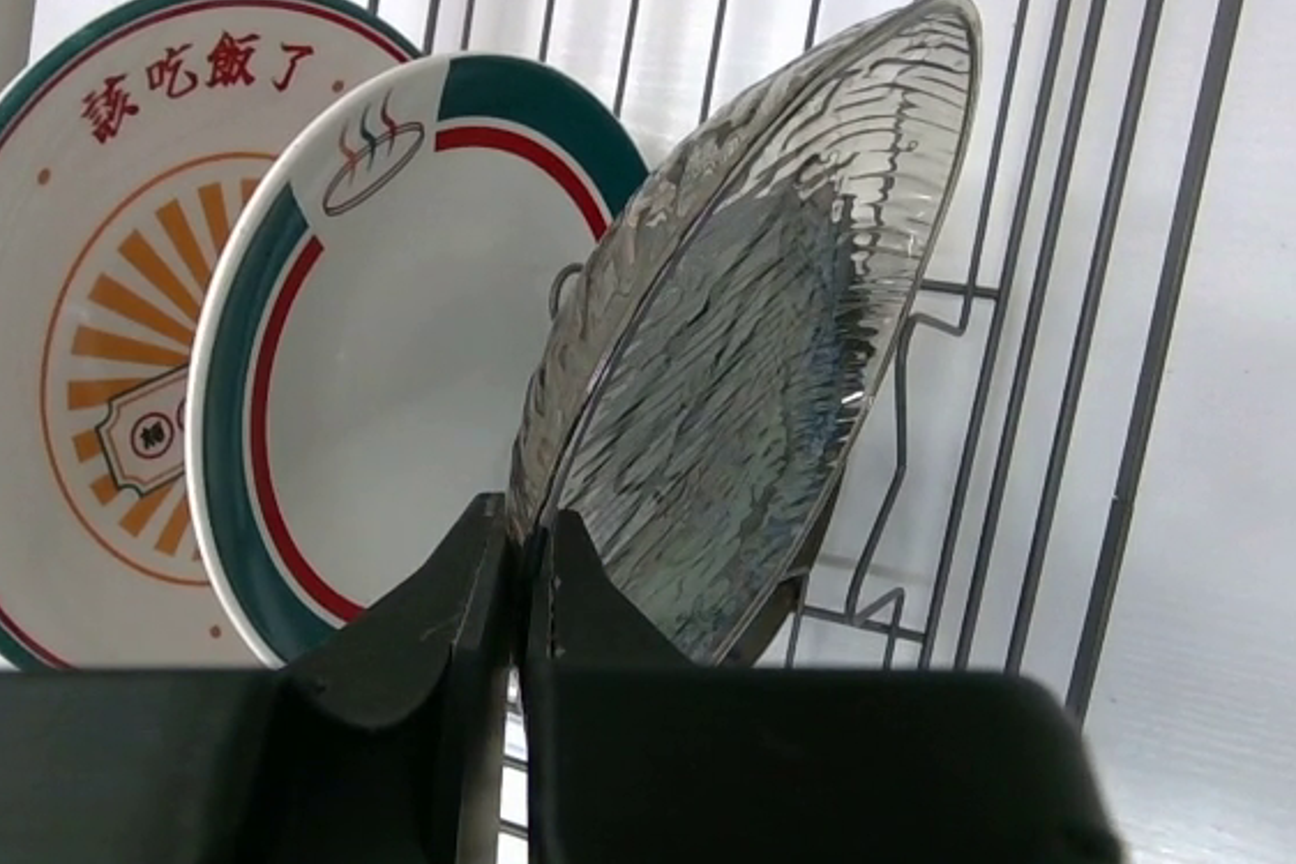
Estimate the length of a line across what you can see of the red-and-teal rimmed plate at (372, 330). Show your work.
Actual size: about 15.1 cm
Edges: (244, 634), (504, 58)
Size in pixels = sqrt((504 - 244)^2 + (634 - 58)^2) = 632 px
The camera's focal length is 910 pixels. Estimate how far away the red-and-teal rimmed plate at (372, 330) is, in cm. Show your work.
Distance = focal length * actual size / size in pixels = 910 * 15.1 / 632 = 21.7 cm
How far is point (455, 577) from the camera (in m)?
0.106
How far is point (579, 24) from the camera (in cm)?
33.3
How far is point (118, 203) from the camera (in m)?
0.215
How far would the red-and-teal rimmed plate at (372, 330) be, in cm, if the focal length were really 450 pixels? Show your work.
Distance = focal length * actual size / size in pixels = 450 * 15.1 / 632 = 10.8 cm
